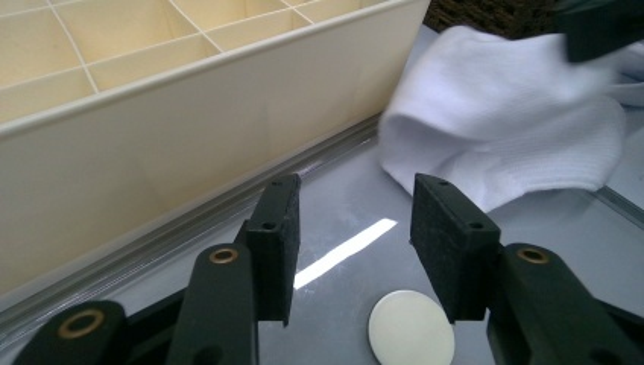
1. Find the depth of the spot at (107, 70). I need it in inches. Round it.
6 inches
2. Quick one: depth of the small pale disc seen at (412, 332)? I need it in inches. Round it.
5 inches
3. For this image, determine the depth of the spot at (9, 285). I need it in inches. Round it.
5 inches
4. Would you say the spot at (602, 244) sits under 14 inches away from the camera? Answer yes or no.
Yes
5. distance from camera to the spot at (562, 236)? I need it in inches. Round it.
7 inches
